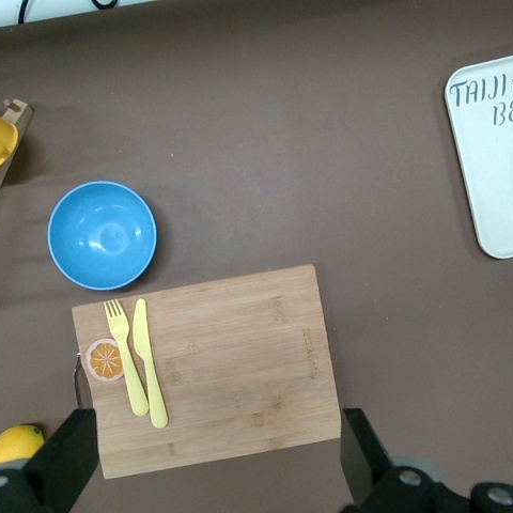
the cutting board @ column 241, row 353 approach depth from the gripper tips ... 38.1 cm
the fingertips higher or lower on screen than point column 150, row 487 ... higher
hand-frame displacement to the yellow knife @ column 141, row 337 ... 12.9 cm left, 7.2 cm down, 37.9 cm forward
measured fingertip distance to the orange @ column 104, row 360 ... 42.9 cm
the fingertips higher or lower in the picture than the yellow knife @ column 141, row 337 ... lower
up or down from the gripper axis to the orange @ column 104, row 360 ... down
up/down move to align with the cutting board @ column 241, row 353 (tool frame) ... 9.4 cm down
